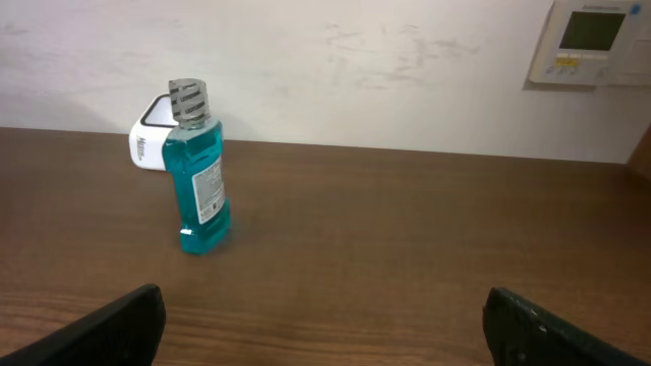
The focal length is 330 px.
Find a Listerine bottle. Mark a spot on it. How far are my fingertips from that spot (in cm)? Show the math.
Where the fingertips would meet: at (321, 303), depth ≈ 9.5 cm
Listerine bottle: at (193, 146), depth ≈ 29.8 cm
Forward = object depth − fingertip depth = 29.8 − 9.5 = 20.3 cm
Right of the fingertips ≈ -11.6 cm
Down from the fingertips ≈ -6.6 cm
Total distance = √(forward² + right² + down²) = √(20.3² + (-11.6)² + (-6.6)²) = 24.3 cm
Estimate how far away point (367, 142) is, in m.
0.636
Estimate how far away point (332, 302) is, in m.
0.309
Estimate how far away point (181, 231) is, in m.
0.344
